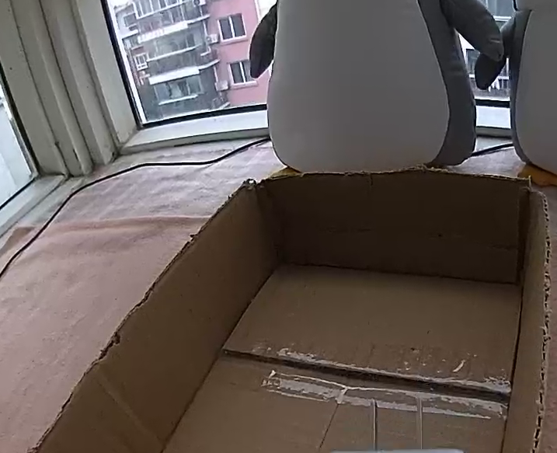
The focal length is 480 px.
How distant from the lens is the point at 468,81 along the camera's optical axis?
36.3cm

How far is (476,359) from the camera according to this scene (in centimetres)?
20.6

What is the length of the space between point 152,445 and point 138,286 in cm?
16.1

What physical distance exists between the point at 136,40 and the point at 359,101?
401mm

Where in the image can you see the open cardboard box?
(537, 318)

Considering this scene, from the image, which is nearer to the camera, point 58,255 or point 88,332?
point 88,332

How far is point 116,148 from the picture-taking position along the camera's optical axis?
26.24 inches

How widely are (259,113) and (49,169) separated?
31.8 cm

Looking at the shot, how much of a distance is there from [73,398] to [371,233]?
0.181 meters

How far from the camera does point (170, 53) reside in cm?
60.8

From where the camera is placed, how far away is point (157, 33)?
1.953ft

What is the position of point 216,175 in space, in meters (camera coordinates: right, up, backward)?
(-0.066, 0.055, -0.503)

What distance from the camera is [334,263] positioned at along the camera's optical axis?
0.969 feet

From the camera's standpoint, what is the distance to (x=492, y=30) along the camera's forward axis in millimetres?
327

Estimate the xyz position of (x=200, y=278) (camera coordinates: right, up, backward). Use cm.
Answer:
(-4.1, -2.6, -25.1)

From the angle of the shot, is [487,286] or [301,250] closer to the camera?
[487,286]

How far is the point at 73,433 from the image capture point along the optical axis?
174mm

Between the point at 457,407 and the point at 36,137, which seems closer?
the point at 457,407
